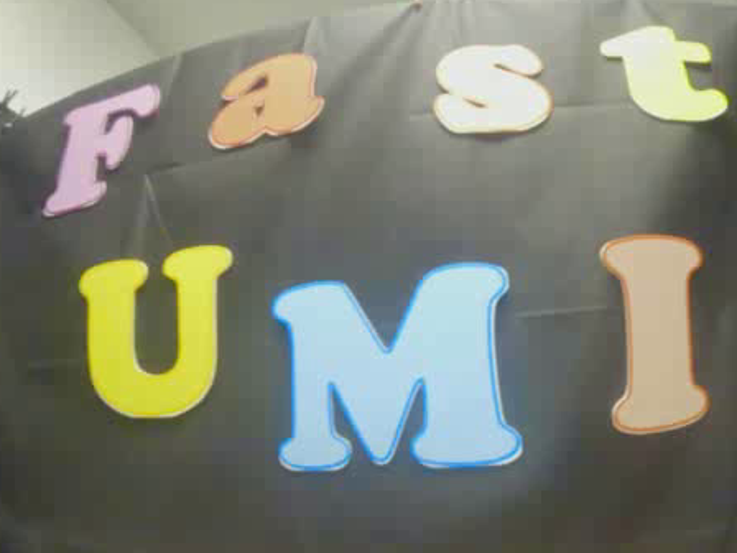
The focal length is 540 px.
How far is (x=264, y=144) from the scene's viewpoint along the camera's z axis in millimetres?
935

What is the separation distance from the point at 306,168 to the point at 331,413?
0.464 meters

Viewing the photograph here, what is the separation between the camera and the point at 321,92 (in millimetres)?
971

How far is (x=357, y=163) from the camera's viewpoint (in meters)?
0.874

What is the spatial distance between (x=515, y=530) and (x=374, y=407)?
287mm

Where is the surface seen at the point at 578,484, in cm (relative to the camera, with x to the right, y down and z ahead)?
(29.3, 33.0, 64.5)

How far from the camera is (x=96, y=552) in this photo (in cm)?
74.3

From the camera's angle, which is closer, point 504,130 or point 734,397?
point 734,397

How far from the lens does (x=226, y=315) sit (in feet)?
2.714

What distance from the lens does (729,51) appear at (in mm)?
909

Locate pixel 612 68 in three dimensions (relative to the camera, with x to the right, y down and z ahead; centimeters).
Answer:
(46.8, -52.4, 94.7)

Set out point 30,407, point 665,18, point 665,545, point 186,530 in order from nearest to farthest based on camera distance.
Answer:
point 665,545
point 186,530
point 30,407
point 665,18

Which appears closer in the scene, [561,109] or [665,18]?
[561,109]

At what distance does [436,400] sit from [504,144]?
0.499 meters

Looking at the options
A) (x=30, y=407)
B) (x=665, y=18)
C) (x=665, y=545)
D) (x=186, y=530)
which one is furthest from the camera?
(x=665, y=18)

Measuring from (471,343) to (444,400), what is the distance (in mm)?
100

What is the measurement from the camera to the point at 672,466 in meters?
0.642

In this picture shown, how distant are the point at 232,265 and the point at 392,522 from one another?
521 millimetres

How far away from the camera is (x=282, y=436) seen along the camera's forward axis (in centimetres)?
74.3

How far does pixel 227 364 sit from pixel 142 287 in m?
0.242

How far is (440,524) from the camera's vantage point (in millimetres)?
658

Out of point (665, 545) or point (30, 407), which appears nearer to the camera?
point (665, 545)

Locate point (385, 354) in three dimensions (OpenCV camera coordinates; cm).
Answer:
(2.4, 12.5, 74.2)
